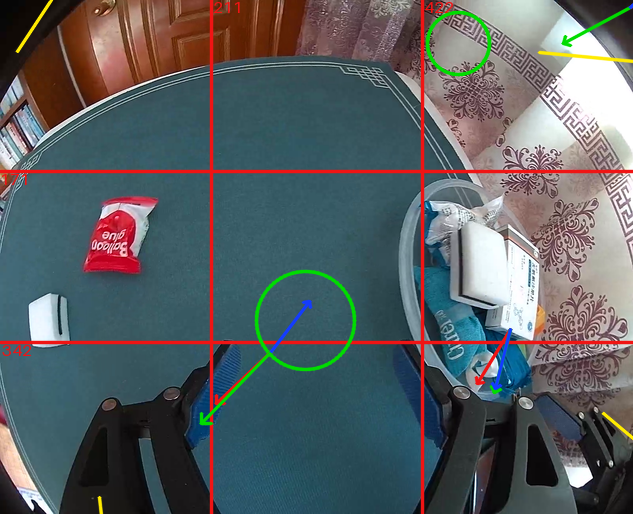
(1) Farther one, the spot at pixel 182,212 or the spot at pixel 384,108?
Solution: spot at pixel 384,108
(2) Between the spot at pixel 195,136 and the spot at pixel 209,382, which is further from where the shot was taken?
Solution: spot at pixel 195,136
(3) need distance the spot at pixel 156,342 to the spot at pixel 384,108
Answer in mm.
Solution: 378
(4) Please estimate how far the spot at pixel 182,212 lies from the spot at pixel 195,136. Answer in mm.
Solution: 99
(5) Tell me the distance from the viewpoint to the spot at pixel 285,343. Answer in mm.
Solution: 177
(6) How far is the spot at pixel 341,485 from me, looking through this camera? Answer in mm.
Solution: 152
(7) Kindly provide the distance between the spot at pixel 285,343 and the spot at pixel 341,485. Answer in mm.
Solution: 139
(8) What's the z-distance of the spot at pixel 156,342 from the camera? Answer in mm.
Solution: 157
